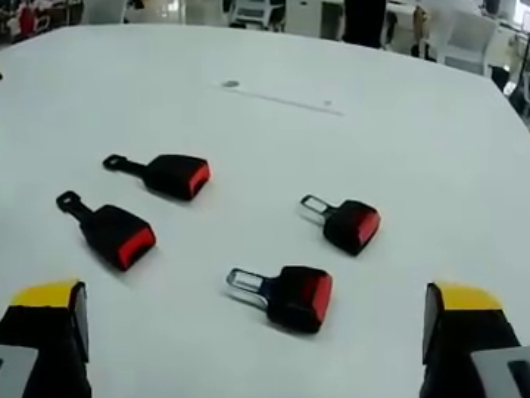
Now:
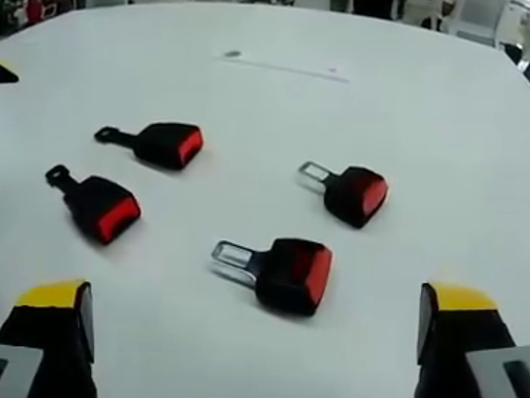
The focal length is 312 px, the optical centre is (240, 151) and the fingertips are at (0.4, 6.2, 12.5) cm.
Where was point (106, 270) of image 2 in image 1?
[125, 295]
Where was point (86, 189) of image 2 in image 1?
[101, 217]
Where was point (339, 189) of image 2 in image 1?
[337, 221]
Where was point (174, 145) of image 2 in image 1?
[184, 177]
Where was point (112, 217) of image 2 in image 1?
[130, 245]
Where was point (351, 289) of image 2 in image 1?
[351, 311]
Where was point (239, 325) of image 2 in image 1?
[253, 344]
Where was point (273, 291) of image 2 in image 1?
[283, 313]
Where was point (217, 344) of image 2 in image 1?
[235, 360]
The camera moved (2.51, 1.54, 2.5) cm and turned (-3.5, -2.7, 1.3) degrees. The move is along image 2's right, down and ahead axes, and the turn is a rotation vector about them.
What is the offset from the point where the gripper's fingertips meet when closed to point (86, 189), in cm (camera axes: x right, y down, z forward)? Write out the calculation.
In image 1: (101, 217)
Lens distortion: too large to triangulate
Depth by eye: about 27.8 cm
Right of the camera: about -15.2 cm
Down from the camera: about 3.7 cm
From the fingertips = (right, down, depth) - fingertips = (-15.2, 3.7, 27.8) - (0.4, 6.2, 12.5) = (-15.6, -2.5, 15.3) cm
Is that point where the fingertips would close? no
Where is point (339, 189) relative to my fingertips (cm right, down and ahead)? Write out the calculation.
In image 1: (337, 221)
Lens distortion: too large to triangulate
Depth by eye: about 27.3 cm
Right of the camera: about 9.0 cm
Down from the camera: about 3.4 cm
From the fingertips = (right, down, depth) - fingertips = (9.0, 3.4, 27.3) - (0.4, 6.2, 12.5) = (8.6, -2.8, 14.8) cm
Is that point where the fingertips would close? no
